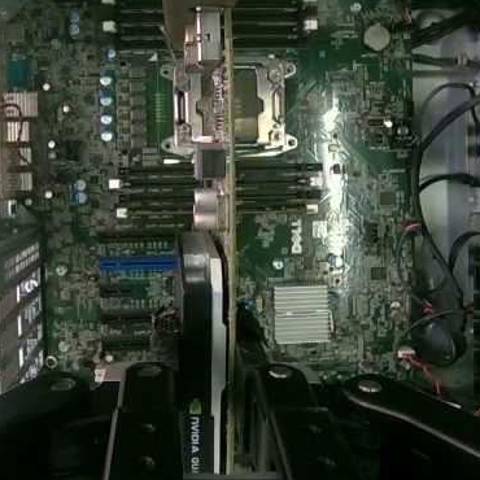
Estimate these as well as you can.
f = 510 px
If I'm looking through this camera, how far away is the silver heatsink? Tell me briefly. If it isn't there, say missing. The depth is 38.8 centimetres.
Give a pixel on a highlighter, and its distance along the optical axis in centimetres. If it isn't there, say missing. missing
